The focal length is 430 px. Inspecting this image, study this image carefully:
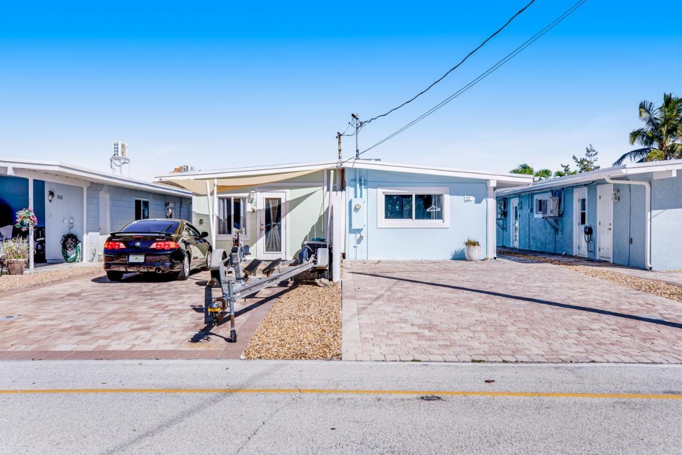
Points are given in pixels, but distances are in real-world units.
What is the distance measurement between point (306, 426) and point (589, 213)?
14767 millimetres

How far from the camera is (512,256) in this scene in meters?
16.4

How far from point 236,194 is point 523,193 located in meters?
12.4

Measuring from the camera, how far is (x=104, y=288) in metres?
9.28

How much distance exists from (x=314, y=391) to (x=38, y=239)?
43.9ft

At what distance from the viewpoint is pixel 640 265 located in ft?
40.7

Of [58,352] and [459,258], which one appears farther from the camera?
[459,258]

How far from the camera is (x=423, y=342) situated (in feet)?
18.2

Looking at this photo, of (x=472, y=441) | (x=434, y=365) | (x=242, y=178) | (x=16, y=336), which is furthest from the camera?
(x=242, y=178)

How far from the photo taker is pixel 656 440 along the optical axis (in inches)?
121

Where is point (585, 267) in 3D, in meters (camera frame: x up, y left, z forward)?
(-1.15, -7.06, 12.46)

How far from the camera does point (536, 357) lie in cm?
497

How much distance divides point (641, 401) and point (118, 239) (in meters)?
9.55

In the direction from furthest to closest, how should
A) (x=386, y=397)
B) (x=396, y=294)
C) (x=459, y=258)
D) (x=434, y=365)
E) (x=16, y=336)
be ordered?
(x=459, y=258) → (x=396, y=294) → (x=16, y=336) → (x=434, y=365) → (x=386, y=397)

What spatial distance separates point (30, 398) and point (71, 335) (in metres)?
2.17

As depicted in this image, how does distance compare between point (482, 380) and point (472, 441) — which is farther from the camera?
point (482, 380)

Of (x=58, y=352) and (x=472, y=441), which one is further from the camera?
(x=58, y=352)

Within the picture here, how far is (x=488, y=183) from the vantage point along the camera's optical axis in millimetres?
14148

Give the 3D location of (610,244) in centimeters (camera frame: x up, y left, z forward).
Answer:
(-55, -869, 1395)

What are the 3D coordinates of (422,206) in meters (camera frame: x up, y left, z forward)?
(0.68, -2.69, 14.22)

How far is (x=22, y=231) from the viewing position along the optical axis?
13680 mm

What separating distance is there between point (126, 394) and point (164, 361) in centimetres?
94

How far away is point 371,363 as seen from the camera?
483 cm
